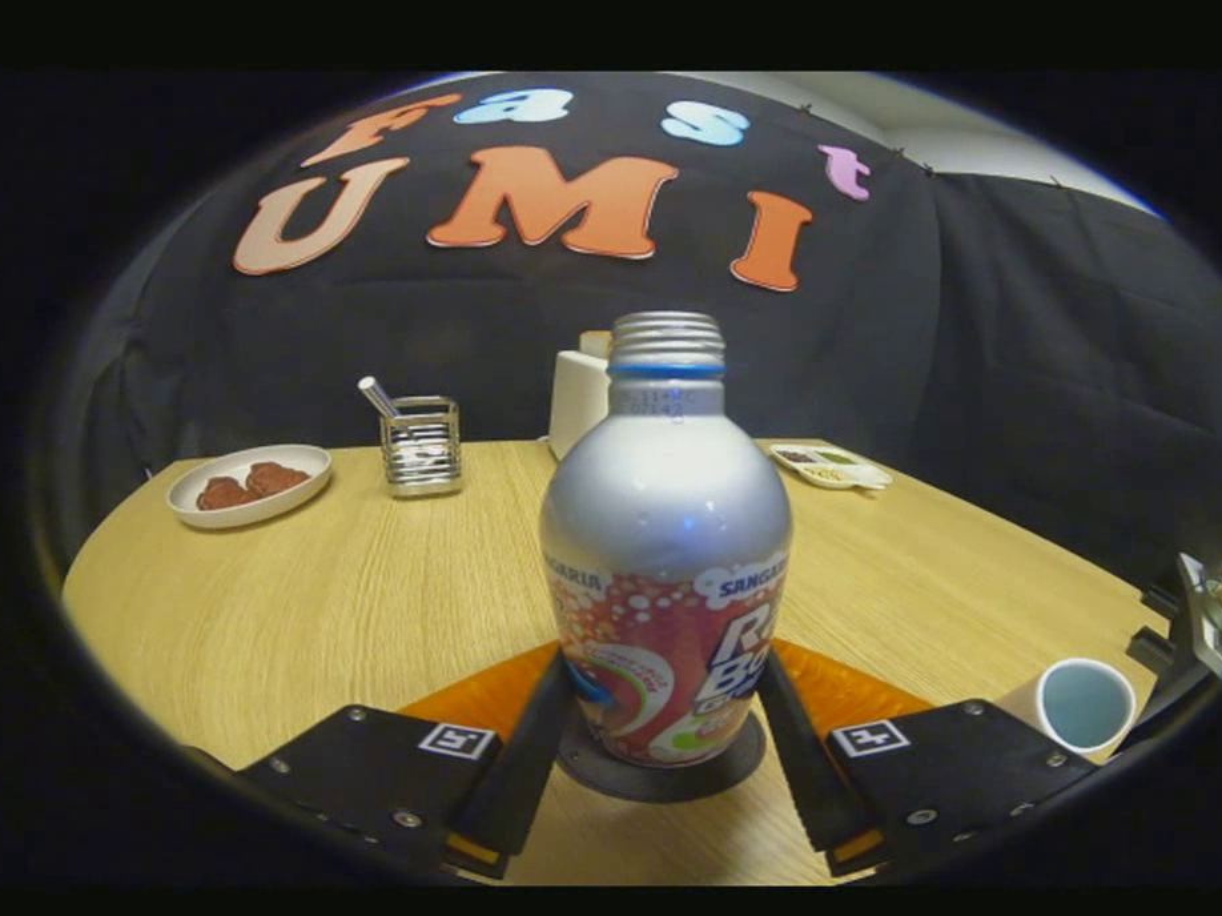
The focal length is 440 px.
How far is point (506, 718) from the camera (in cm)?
8.9
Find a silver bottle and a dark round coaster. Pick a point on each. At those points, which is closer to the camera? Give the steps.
Silver bottle: at (668, 503), depth ~ 8.6 cm
Dark round coaster: at (638, 783), depth ~ 12.0 cm
Comparison: 8.6 < 12.0
Answer: silver bottle
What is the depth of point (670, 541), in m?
0.085
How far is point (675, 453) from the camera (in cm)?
9.0
